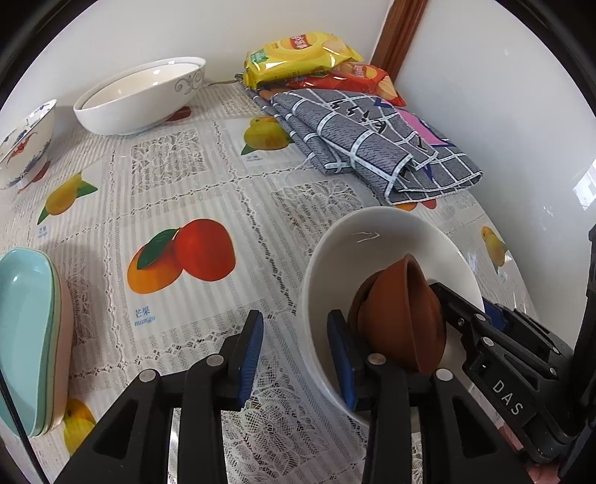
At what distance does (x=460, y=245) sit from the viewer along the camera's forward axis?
0.218 metres

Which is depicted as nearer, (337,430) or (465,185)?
(337,430)

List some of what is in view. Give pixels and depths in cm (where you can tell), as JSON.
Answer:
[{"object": "painted blue-and-red bowl", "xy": [26, 142]}, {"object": "plain white bowl", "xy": [373, 238], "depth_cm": 13.3}, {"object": "folded grey checked cloth", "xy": [373, 149], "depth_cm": 17.0}]

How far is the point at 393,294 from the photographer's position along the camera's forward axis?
87 mm

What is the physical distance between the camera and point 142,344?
117 millimetres

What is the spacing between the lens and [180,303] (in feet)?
0.446

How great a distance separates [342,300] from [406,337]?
0.183 feet

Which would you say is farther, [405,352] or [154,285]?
[154,285]

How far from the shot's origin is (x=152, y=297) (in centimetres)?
13.3

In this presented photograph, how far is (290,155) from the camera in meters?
0.226

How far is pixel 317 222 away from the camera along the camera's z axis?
18.9cm

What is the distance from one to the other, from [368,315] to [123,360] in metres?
0.151

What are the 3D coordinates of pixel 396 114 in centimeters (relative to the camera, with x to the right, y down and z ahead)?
(14.6, -20.8, 25.7)

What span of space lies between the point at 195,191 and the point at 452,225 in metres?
0.284

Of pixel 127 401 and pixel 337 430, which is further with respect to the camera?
pixel 337 430

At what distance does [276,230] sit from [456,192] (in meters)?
0.281

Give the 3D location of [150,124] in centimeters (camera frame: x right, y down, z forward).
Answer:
(-17.9, -16.7, 20.6)

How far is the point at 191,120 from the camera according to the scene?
23.5 centimetres
